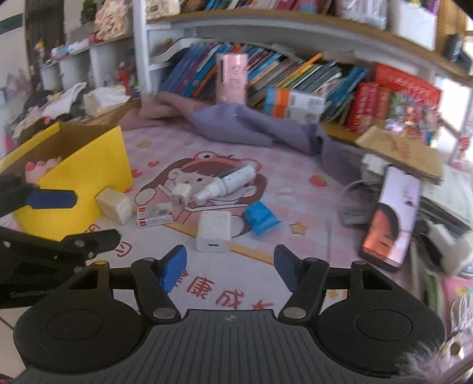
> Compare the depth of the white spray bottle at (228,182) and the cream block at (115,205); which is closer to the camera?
cream block
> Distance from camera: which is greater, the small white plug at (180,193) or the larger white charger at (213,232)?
small white plug
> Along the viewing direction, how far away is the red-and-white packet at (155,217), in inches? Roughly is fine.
12
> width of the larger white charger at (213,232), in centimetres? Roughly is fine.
4
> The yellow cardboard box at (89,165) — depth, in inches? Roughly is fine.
11
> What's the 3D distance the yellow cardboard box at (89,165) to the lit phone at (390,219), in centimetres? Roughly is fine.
45
